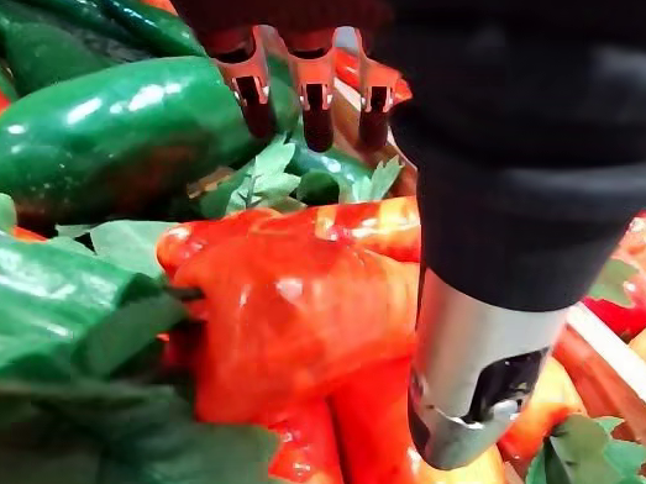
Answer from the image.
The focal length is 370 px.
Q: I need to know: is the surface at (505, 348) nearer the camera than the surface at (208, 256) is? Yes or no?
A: yes
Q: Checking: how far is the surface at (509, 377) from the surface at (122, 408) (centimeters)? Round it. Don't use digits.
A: eight centimetres
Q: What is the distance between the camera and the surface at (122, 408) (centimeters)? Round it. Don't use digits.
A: nine centimetres
